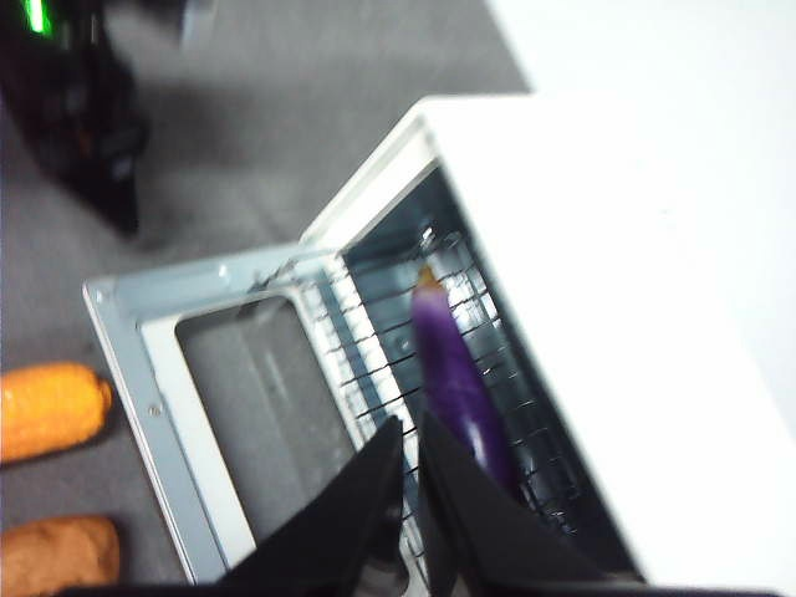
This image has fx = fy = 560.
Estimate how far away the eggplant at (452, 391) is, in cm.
37.3
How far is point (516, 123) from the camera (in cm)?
35.1
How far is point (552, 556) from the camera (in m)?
0.069
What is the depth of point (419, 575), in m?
0.420
